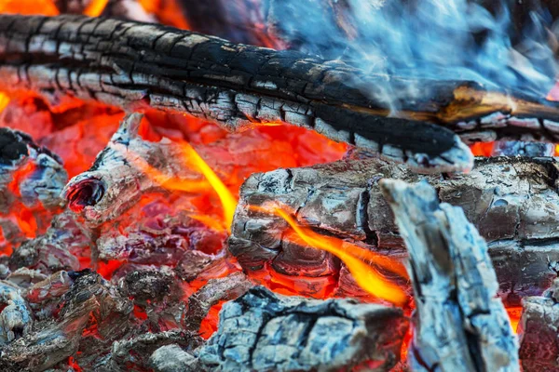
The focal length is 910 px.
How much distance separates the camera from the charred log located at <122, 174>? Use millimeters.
approximately 604 millimeters
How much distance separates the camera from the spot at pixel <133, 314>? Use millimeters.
approximately 567 millimeters
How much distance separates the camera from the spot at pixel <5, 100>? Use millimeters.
approximately 713 millimeters
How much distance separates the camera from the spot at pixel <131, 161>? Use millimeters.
approximately 616 millimeters
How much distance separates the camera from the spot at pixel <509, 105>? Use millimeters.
approximately 477 millimeters
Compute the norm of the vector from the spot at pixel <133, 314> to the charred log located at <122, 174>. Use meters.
approximately 0.097 meters
